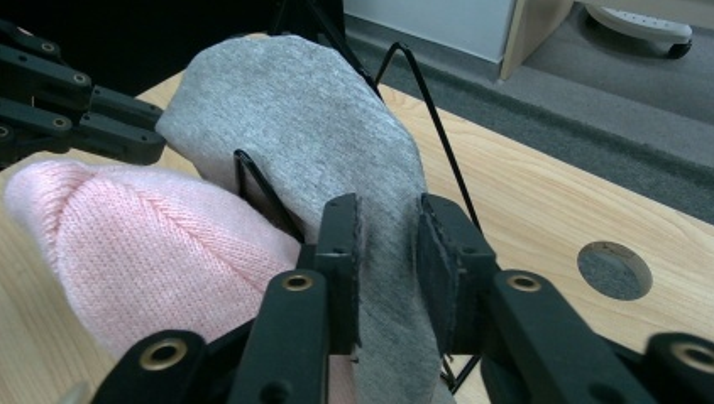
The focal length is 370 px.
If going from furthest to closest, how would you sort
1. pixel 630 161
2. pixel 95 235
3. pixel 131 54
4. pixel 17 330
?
pixel 131 54 → pixel 630 161 → pixel 17 330 → pixel 95 235

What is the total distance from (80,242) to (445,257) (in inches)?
3.66

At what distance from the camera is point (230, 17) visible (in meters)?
1.448

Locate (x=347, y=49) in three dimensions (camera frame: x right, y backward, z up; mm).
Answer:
(-35, -1396, 580)

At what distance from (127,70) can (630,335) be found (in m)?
1.503

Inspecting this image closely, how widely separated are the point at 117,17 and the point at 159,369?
1448 mm

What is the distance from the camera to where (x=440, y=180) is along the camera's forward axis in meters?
0.348

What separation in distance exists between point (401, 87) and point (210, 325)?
1.407m

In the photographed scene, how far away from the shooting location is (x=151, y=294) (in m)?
0.102

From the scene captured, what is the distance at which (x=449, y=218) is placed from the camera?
3.50 inches

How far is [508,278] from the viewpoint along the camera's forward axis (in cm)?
7.0

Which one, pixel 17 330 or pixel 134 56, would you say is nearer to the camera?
pixel 17 330

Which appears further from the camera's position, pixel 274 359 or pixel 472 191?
pixel 472 191

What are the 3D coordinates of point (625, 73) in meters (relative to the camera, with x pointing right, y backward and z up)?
(0.972, -1.322, 0.466)

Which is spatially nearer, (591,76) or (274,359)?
(274,359)

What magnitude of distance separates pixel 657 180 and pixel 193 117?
1.260 m

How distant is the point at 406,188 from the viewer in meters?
0.106

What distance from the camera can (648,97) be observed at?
1235 millimetres

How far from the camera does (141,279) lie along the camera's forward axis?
0.101 meters

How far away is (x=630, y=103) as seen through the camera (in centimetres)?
122.6

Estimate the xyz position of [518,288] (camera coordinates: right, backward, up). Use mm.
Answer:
(30, -67, -16)

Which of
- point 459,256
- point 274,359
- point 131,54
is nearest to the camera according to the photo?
point 274,359

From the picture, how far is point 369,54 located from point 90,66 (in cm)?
100.8
